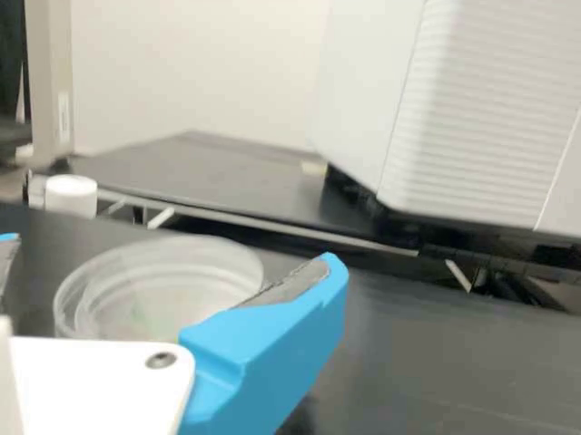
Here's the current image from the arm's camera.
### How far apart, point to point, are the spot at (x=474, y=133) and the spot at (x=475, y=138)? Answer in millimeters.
4 mm

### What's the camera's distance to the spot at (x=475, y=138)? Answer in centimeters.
30.2 cm

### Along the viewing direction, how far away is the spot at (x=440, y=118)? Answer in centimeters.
29.8 cm

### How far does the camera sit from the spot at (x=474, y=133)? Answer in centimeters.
30.1 cm

